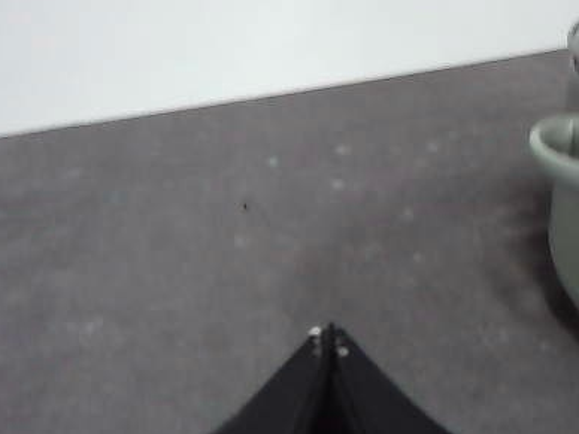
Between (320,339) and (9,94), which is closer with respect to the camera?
(320,339)

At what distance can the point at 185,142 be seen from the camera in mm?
671

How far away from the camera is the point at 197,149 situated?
2.119 feet

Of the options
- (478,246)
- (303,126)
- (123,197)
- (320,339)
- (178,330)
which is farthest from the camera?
(303,126)

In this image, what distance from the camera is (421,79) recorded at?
2.451 feet

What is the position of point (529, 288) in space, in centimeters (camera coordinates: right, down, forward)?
(13.9, 4.2, 38.7)

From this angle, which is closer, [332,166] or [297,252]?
[297,252]

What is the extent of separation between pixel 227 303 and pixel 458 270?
144 mm

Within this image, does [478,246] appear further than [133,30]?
No

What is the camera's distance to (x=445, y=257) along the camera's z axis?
42.8 centimetres

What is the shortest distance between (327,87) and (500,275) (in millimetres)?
418

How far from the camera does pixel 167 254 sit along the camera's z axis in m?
0.479

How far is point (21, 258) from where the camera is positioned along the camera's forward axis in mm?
503

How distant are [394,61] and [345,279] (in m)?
0.432

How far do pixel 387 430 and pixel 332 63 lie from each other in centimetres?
71.3

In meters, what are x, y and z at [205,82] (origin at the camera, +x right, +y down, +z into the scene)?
(-0.093, -0.150, 0.761)

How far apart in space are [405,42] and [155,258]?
43.8 centimetres

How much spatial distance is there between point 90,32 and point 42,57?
0.057 m

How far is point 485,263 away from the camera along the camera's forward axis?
41.6 centimetres

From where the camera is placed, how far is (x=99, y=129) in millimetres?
736

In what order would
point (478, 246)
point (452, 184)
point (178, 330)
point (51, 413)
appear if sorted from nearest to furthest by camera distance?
point (51, 413)
point (178, 330)
point (478, 246)
point (452, 184)

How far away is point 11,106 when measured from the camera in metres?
0.746

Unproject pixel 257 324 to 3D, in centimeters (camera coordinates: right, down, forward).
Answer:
(-1.8, 6.2, 39.5)
